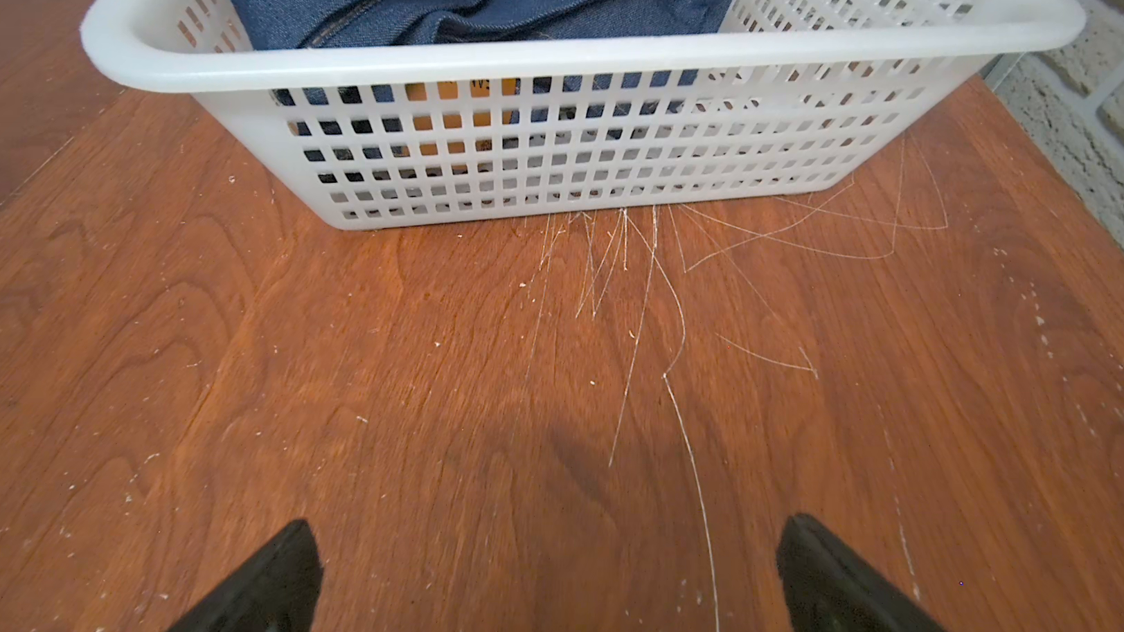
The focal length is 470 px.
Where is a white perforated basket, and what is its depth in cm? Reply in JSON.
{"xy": [877, 2], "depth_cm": 23.5}
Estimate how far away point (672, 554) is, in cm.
15.9
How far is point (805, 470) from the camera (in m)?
0.178
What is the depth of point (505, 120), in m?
0.191
